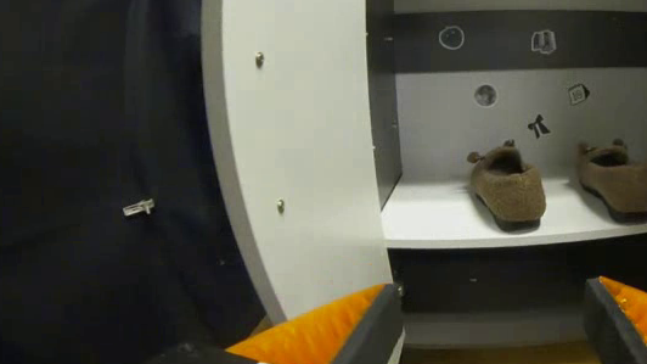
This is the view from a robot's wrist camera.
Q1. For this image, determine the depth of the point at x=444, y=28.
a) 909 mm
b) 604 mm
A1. b

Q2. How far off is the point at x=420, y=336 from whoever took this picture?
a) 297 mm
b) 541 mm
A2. b

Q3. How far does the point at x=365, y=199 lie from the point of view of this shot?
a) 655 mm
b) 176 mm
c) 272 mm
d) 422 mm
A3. d

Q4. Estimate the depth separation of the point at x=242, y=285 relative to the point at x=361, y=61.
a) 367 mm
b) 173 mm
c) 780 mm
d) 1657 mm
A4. c

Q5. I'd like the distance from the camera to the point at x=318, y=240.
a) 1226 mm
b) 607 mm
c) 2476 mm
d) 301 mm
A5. d

